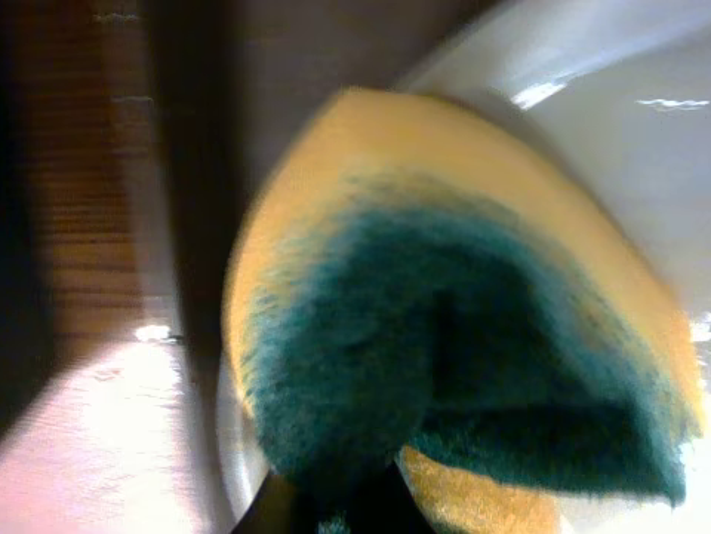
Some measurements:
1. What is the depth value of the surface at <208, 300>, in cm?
10.8cm
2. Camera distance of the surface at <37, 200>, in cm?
10.2cm
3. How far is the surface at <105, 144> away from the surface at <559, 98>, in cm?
8.6cm
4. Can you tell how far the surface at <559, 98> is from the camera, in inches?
3.0in
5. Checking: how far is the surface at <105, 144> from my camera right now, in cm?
9.7cm
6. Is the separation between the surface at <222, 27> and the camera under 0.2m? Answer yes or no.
yes
